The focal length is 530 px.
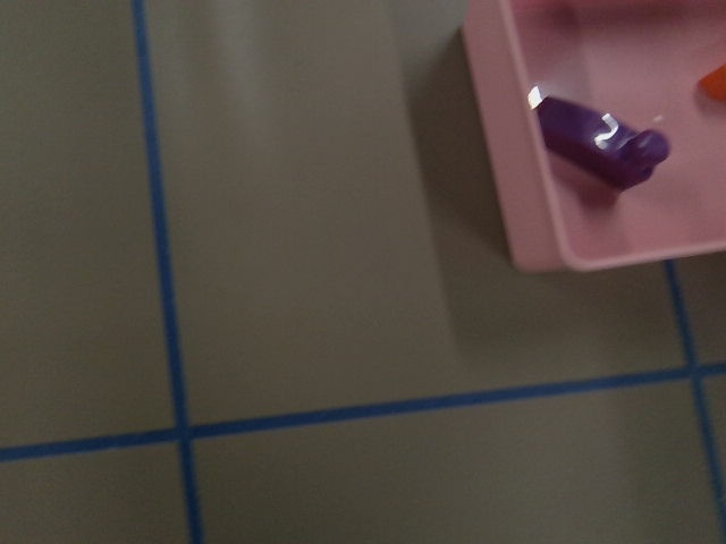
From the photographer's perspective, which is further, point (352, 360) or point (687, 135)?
point (687, 135)

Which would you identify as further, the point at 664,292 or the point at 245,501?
the point at 664,292

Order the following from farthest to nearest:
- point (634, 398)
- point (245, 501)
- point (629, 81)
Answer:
point (629, 81) > point (634, 398) > point (245, 501)

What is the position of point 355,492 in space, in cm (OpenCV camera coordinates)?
(-0.6, 15.9, 38.7)

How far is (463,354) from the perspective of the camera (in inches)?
15.80

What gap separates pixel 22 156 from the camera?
39.6 cm

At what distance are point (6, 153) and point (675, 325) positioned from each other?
53.2cm

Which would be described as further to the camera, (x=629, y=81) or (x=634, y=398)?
(x=629, y=81)

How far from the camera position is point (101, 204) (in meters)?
0.396

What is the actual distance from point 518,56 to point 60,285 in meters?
0.364

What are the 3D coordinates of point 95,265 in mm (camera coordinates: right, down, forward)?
(-198, -7, 391)

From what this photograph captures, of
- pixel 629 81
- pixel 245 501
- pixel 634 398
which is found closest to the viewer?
pixel 245 501

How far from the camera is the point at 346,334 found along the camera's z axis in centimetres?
39.7

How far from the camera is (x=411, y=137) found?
0.417 meters

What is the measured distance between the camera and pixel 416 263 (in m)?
0.406

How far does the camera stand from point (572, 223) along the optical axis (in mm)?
419

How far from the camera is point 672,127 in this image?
43.2cm

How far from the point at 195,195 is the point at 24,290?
0.142 meters

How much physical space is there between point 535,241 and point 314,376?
0.610 feet

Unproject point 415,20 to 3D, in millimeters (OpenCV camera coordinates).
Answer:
(42, -207, 429)

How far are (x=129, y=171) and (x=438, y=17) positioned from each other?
27.4 cm

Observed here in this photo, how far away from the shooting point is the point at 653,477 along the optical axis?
1.317 feet

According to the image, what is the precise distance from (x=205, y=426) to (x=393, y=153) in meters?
0.250
